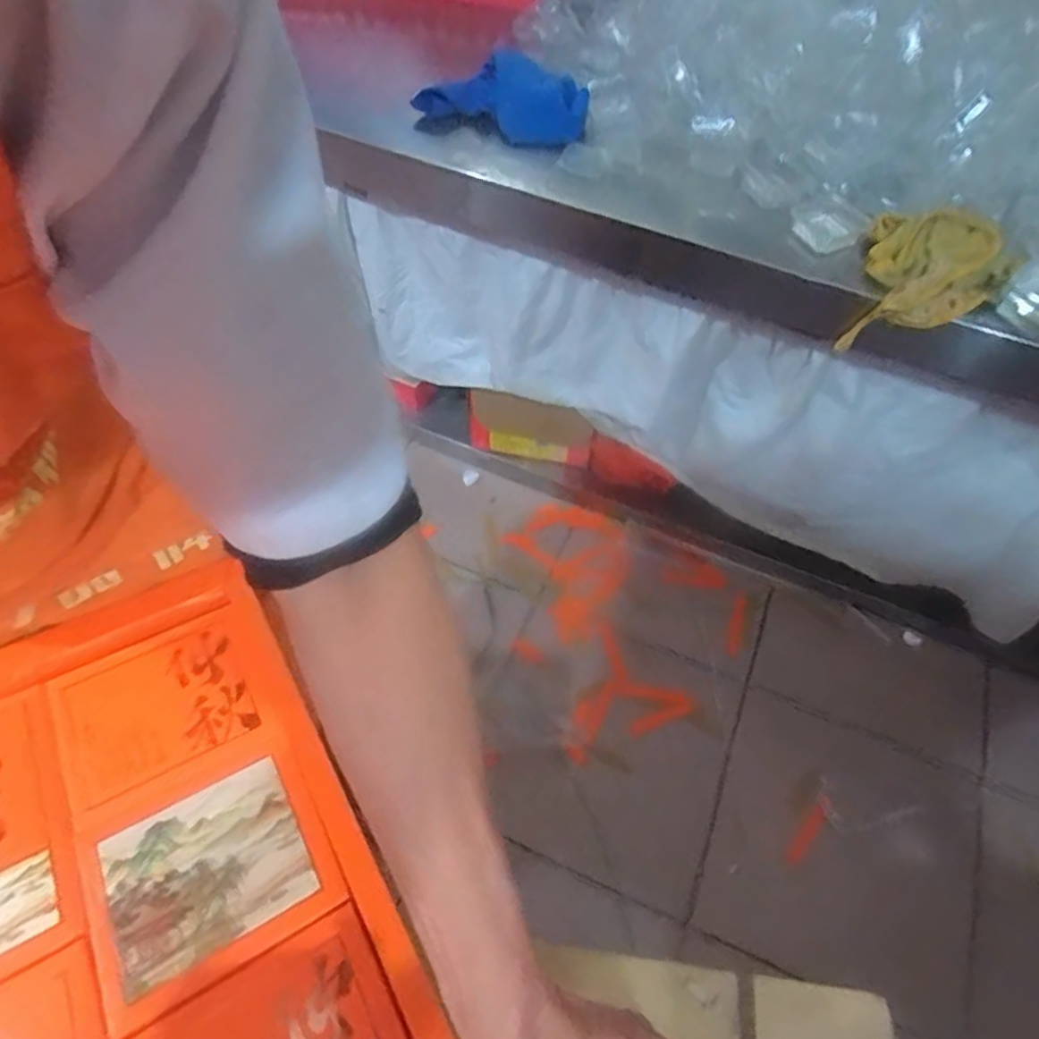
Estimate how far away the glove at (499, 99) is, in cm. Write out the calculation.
Opposite edges: (411, 99), (585, 128)
Real size ≈ 23.1 cm
Size in pixels = √((585 - 411)² + (128 - 99)²) = 176 px
Focal length ≈ 660 px
Distance = focal length × real size / size in pixels = 660 × 23.1 / 176 = 86.6 cm
